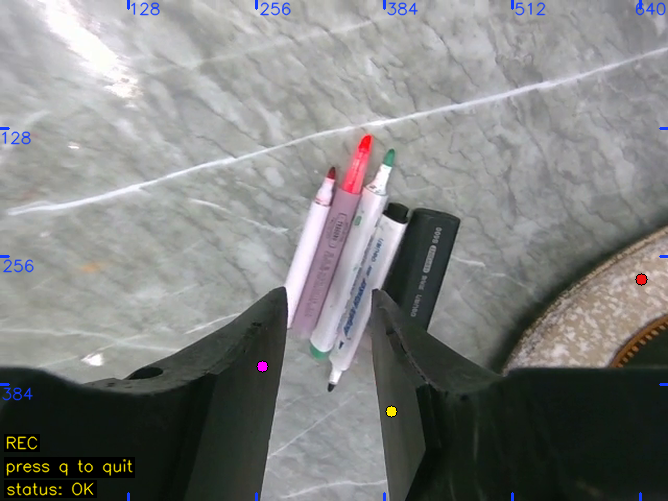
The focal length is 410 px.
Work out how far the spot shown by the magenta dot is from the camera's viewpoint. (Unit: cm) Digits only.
11
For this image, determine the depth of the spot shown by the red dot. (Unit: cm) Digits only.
23
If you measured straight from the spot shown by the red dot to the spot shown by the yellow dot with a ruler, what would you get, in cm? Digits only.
21
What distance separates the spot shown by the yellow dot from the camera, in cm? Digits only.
8
